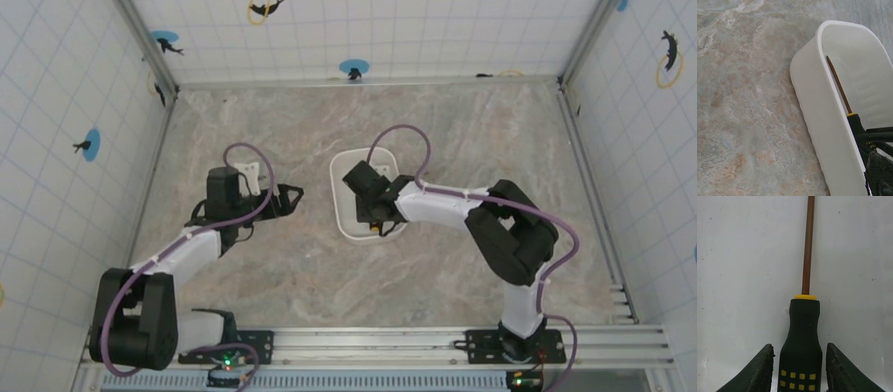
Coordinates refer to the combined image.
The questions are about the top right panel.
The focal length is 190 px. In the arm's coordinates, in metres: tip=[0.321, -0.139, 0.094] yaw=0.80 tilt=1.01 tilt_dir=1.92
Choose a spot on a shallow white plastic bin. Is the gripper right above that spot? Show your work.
Shallow white plastic bin: at (808, 98)
Spot straight below the gripper: (715, 169)
Error right in the picture ≈ 0.088 m
Error up in the picture ≈ 0.076 m
Picture right, in the arm's axes = (cos(yaw), sin(yaw)) = (cos(0.80), sin(0.80)) = (0.697, 0.717)
Picture up, in the arm's axes = (-sin(yaw), cos(yaw)) = (-0.717, 0.697)
Move = error right * picture right + error up * picture up = 0.088 * (0.697, 0.717) + 0.076 * (-0.717, 0.697) = (0.007, 0.116) m
New position = tip + move = (0.321, -0.139) + (0.007, 0.116) = (0.328, -0.023) m
Length of the move = sqrt(0.007^2 + 0.116^2) = 0.116 m
Lined up (within 0.02 m)? 0.116 >= 0.02, so no
